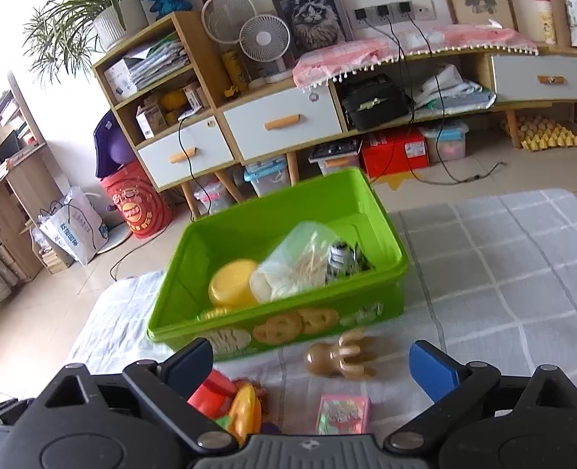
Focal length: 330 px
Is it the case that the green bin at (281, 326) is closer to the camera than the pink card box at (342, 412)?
No.
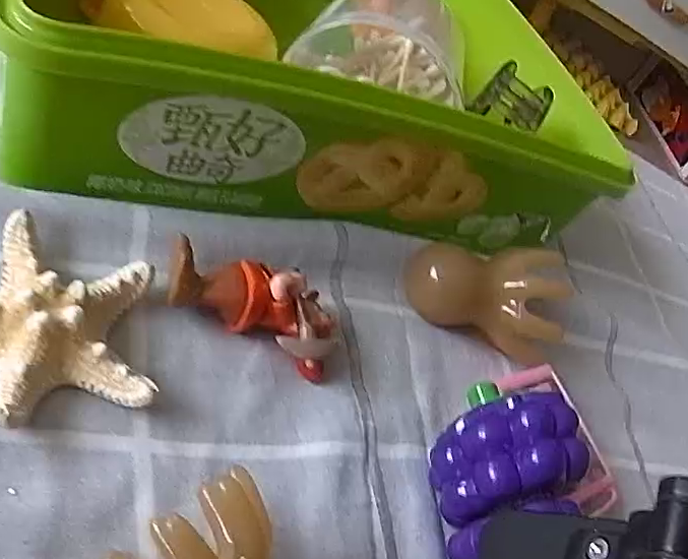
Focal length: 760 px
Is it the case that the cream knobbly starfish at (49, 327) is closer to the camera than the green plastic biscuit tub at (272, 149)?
Yes.
